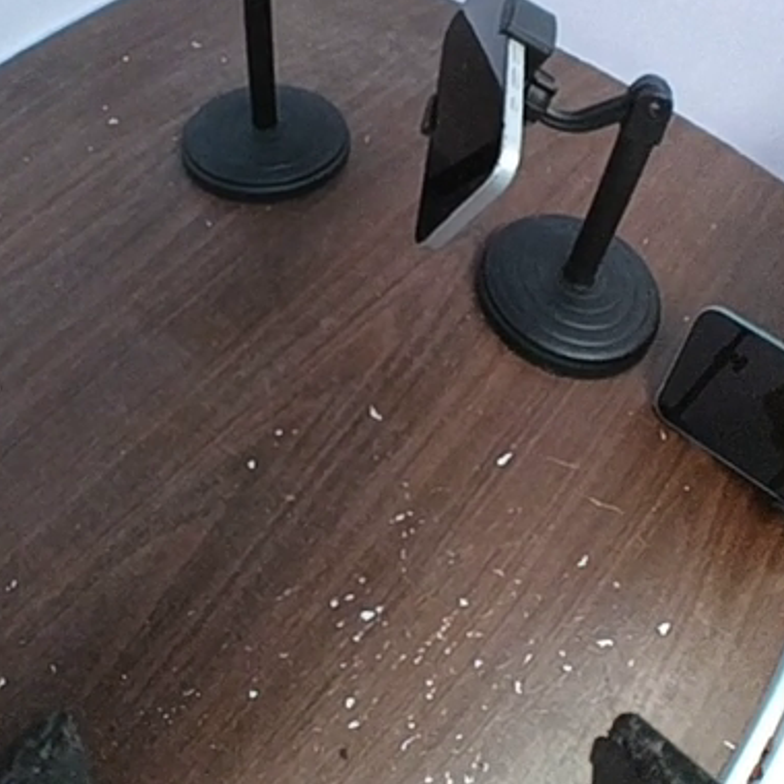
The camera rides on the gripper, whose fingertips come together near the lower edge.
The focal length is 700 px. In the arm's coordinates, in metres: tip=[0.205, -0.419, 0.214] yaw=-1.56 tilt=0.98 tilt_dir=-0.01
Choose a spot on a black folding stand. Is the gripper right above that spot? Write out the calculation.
Black folding stand: pixel (566, 291)
Going straight down, the gripper lands at: (320, 779)
Error right in the image ≈ 0.132 m
Error up in the image ≈ 0.246 m
Image right, in the arm's axes = (cos(yaw), sin(yaw)) = (cos(-1.56), sin(-1.56)) = (0.011, -1.000)
Image up, in the arm's axes = (-sin(yaw), cos(yaw)) = (1.000, 0.011)
Move = error right × image right + error up × image up = 0.132 × (0.011, -1.000) + 0.246 × (1.000, 0.011) = (0.247, -0.129) m
Goal = tip + move = (0.205, -0.419) + (0.247, -0.129) = (0.452, -0.548) m
Distance to move = √(0.247² + (-0.129)²) = 0.279 m
Lined up (within 0.02 m)? 0.279 ≥ 0.02, so no
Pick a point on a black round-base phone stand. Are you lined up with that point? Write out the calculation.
Black round-base phone stand: pixel (267, 141)
Going straight down, the gripper lands at: (320, 779)
Error right in the image ≈ -0.043 m
Error up in the image ≈ 0.362 m
Image right, in the arm's axes = (cos(yaw), sin(yaw)) = (cos(-1.56), sin(-1.56)) = (0.011, -1.000)
Image up, in the arm's axes = (-sin(yaw), cos(yaw)) = (1.000, 0.011)
Move = error right × image right + error up × image up = -0.043 × (0.011, -1.000) + 0.362 × (1.000, 0.011) = (0.362, 0.047) m
Goal = tip + move = (0.205, -0.419) + (0.362, 0.047) = (0.567, -0.372) m
Distance to move = √(0.362² + 0.047²) = 0.365 m
Lined up (within 0.02 m)? 0.365 ≥ 0.02, so no
